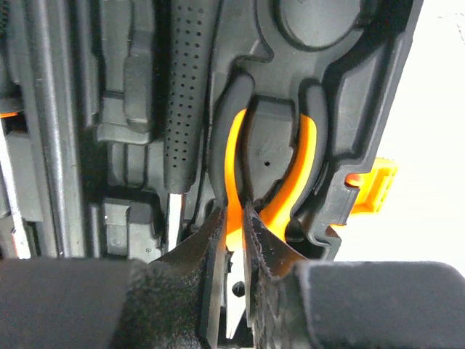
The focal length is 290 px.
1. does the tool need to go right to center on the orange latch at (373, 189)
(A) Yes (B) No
A
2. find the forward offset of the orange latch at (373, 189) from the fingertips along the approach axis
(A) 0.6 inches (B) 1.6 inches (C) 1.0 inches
C
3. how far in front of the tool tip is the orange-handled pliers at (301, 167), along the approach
0.3 inches
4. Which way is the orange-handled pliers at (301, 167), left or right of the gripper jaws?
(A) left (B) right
B
